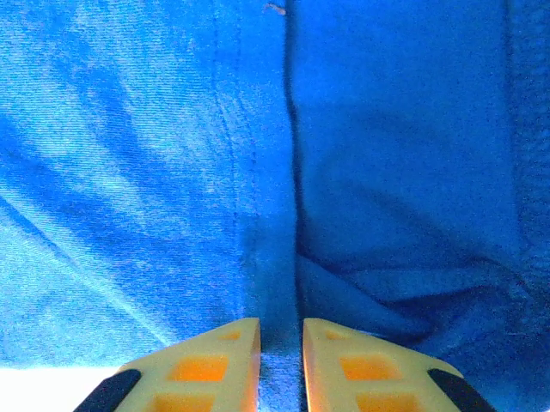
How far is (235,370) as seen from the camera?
0.210 ft

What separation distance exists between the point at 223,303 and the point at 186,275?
0.013 metres

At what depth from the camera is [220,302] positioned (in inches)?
3.83

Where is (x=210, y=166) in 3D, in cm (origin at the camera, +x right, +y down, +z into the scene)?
(-1.8, -1.2, 9.4)

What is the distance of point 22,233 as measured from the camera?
0.330 ft

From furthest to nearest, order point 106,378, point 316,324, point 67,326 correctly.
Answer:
point 67,326 → point 316,324 → point 106,378

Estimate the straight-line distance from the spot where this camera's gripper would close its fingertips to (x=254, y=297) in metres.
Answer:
0.012

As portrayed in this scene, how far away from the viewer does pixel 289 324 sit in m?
0.093

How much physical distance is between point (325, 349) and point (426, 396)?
2.2 cm

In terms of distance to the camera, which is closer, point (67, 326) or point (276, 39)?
point (276, 39)

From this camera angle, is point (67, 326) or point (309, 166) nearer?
point (309, 166)

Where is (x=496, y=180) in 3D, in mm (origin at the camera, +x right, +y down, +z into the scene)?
(52, -7, 79)

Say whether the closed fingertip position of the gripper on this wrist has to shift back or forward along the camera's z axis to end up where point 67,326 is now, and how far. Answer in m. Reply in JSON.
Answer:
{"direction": "forward", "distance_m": 0.035}

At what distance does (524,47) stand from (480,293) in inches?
2.36

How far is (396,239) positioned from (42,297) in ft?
0.422

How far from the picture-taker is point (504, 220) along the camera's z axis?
0.081 meters

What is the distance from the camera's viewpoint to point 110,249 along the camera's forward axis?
0.098 m

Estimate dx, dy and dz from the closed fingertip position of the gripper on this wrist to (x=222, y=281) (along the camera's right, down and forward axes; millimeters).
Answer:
(-17, -14, 4)

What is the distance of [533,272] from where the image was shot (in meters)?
0.083

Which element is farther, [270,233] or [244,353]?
[270,233]

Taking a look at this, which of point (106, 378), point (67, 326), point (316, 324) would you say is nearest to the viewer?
point (106, 378)

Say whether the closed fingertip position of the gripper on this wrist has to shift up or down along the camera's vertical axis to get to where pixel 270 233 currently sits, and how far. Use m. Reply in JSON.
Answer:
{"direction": "up", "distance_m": 0.028}

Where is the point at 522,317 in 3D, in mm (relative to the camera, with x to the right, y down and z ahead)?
(65, 28, 87)

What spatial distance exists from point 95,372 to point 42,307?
33mm

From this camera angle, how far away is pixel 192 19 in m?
0.083

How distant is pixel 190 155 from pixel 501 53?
0.254 feet

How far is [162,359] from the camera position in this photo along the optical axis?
0.068m
